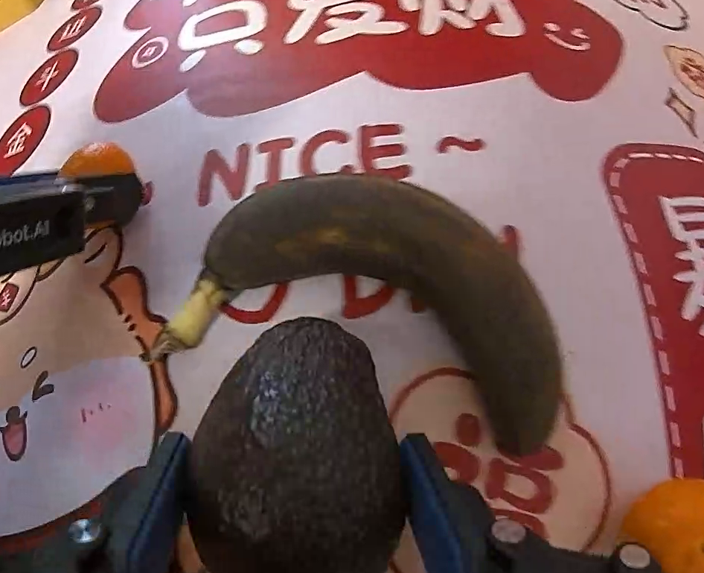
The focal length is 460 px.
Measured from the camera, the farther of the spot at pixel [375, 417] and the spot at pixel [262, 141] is the spot at pixel [262, 141].
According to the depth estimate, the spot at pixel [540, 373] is 4.8 inches from the camera.
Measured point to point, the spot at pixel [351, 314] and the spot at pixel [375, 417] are 2.3 inches apart.
